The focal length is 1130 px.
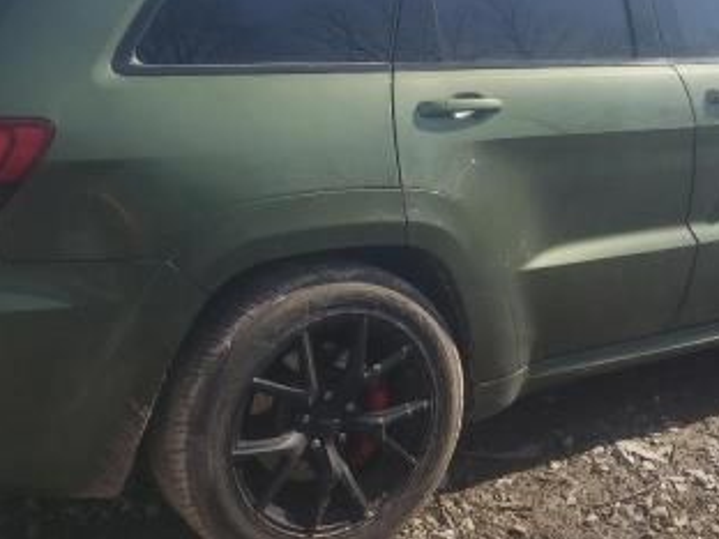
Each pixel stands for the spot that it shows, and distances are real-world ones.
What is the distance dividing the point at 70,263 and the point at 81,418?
377mm

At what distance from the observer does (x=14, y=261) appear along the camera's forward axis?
2567 millimetres

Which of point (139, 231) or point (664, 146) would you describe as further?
point (664, 146)

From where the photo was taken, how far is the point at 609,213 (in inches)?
131

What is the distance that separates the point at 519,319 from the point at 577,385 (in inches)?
42.6

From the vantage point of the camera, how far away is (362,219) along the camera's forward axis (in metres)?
2.85

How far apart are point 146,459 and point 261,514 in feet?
1.08

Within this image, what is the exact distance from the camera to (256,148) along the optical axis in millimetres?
2729

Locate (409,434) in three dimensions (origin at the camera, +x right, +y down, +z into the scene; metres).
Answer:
(0.14, 0.45, 3.11)

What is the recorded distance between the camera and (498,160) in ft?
10.1

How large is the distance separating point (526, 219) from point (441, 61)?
1.67 feet

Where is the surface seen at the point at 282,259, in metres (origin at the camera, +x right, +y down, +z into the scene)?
(-0.19, -0.03, 2.84)

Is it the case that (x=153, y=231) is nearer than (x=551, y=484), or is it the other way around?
(x=153, y=231)

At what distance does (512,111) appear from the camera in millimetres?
3098

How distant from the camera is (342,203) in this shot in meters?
2.82

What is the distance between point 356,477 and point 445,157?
0.90 metres

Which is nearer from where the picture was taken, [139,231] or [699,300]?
[139,231]

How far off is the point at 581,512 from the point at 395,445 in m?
0.66

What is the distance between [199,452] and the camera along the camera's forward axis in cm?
280

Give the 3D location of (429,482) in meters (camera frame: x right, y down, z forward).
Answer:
(0.20, 0.59, 3.16)

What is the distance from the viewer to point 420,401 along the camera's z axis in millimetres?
3075
